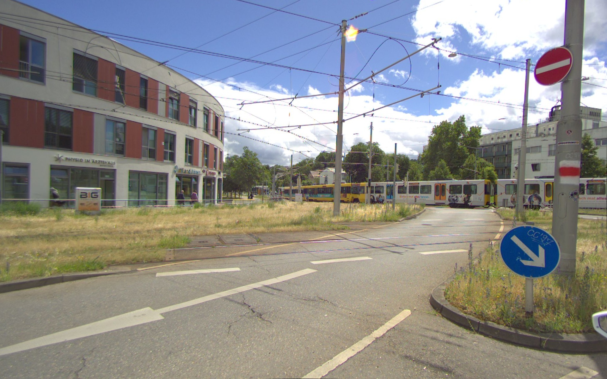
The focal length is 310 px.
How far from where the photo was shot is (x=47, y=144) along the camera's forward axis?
20.7 m

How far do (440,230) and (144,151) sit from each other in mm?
25337

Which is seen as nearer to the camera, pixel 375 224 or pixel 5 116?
pixel 375 224

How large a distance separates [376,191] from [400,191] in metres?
4.05

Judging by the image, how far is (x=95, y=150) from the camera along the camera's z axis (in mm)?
23158

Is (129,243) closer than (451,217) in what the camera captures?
Yes

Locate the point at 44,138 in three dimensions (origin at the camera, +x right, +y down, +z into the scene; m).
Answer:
(-17.23, -3.36, 20.49)

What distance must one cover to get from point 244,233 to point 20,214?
1168 cm

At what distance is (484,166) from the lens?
225 feet

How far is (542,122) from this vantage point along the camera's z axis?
7162cm

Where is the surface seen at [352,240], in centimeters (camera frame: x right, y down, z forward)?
(142, 141, 941)

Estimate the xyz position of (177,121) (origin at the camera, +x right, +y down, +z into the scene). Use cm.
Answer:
(-1268, -670, 3086)

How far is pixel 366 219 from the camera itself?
15.3 m

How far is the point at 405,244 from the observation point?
885cm

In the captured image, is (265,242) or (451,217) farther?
(451,217)

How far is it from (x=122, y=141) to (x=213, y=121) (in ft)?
52.1

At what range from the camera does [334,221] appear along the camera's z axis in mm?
13744

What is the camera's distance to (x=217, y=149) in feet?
136

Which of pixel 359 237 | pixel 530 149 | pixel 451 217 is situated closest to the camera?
pixel 359 237

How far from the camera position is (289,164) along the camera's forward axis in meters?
47.8

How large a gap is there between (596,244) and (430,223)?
666cm

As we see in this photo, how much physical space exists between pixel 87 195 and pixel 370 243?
51.3 ft

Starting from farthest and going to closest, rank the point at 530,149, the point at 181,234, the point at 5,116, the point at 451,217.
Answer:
1. the point at 530,149
2. the point at 5,116
3. the point at 451,217
4. the point at 181,234
